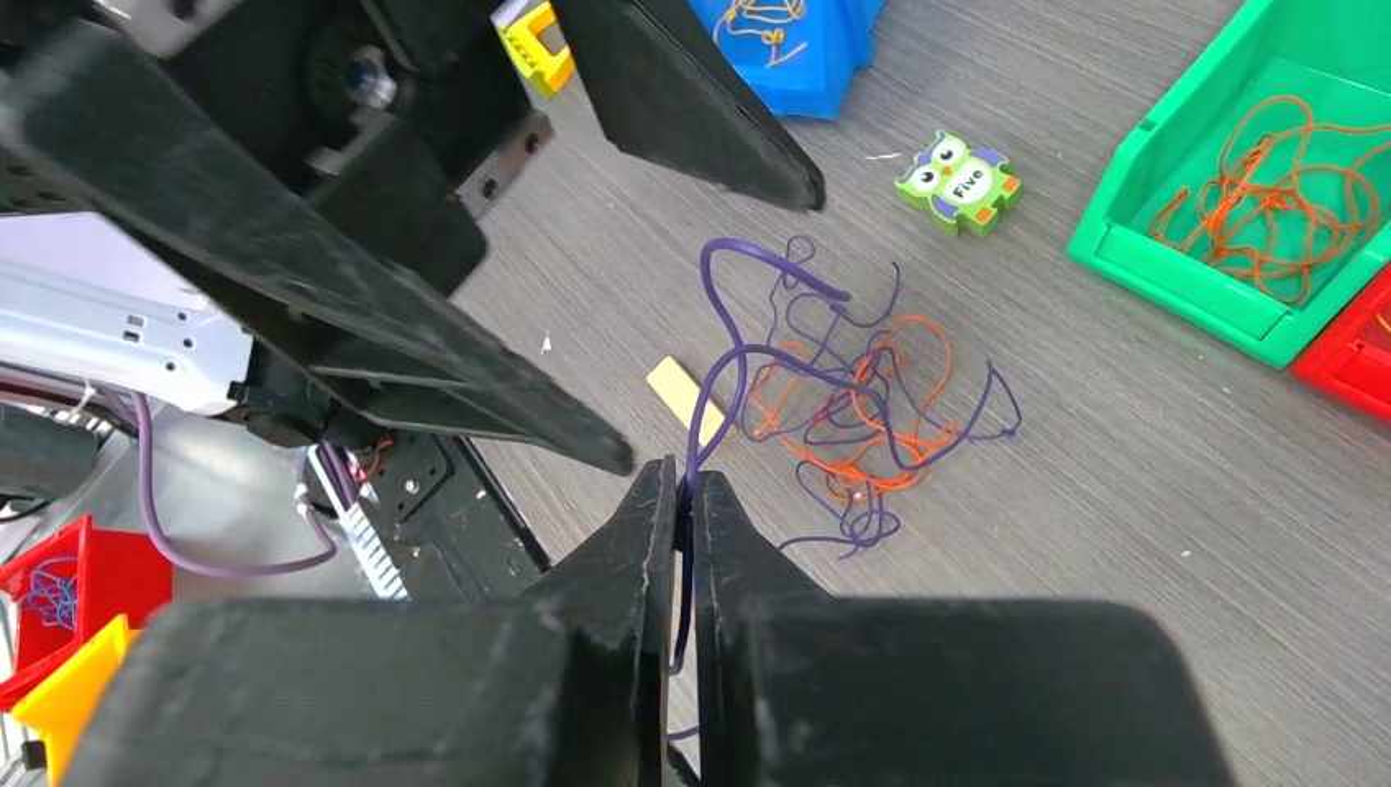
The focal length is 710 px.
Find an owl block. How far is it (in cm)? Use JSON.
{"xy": [958, 184], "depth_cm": 45.3}
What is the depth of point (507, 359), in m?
0.147
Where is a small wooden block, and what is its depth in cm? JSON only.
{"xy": [673, 384], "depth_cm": 50.3}
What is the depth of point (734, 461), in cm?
48.1
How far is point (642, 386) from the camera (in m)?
0.527
